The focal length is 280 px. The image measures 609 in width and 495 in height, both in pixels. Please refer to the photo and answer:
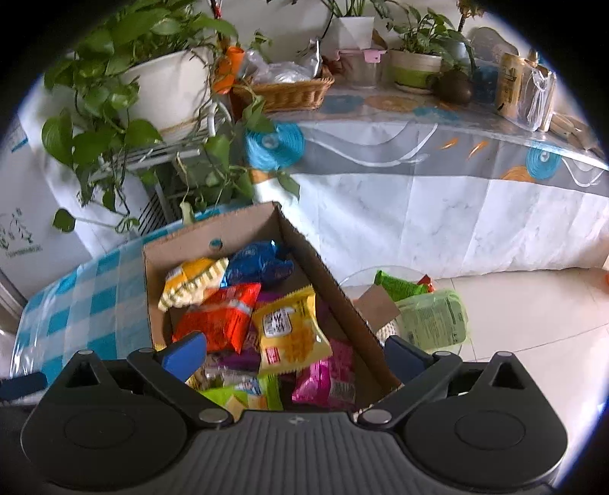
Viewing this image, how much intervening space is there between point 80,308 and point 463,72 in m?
0.92

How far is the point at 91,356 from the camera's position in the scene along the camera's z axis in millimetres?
69

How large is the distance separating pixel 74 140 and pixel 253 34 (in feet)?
1.75

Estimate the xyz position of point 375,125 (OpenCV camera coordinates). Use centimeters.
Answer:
(13.0, -22.2, 41.5)

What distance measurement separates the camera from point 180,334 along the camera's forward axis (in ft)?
0.88

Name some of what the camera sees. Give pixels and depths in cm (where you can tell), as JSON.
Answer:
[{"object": "blue packet", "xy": [259, 263], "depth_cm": 31.5}, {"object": "glass bowl", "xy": [363, 277]}, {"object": "pink packet", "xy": [331, 377], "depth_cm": 22.8}, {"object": "red packet", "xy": [217, 316], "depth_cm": 26.9}, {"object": "yellow-and-white packet", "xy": [190, 282], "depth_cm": 25.8}, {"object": "yellow packet", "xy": [289, 331], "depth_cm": 24.2}]

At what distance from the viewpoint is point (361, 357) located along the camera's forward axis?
270mm

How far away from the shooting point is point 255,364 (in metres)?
0.24

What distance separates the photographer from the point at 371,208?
53.8 cm

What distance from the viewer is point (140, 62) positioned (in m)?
0.29

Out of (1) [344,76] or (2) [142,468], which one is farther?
(1) [344,76]

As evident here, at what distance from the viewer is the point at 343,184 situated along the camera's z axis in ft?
1.66

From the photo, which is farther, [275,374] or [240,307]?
[240,307]

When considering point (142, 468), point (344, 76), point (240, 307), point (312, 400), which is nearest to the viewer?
point (142, 468)

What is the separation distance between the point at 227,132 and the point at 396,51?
1.477 ft

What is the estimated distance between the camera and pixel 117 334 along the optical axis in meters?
0.33

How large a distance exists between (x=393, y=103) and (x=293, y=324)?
0.50m

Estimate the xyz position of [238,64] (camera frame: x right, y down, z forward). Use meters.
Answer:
(-0.104, -0.351, 0.411)
